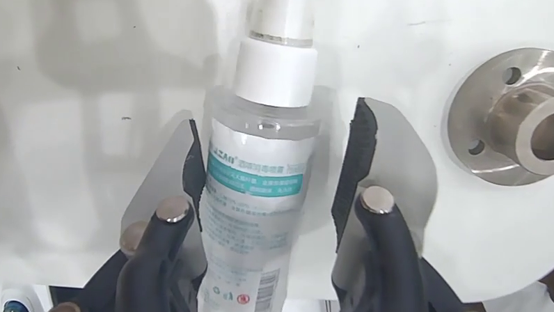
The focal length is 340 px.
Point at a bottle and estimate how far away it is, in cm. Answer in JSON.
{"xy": [265, 126], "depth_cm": 10.5}
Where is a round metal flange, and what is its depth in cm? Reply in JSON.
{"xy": [522, 121], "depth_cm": 11.1}
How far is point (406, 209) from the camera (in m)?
0.09
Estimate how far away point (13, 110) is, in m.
0.14
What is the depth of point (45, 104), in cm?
14.2
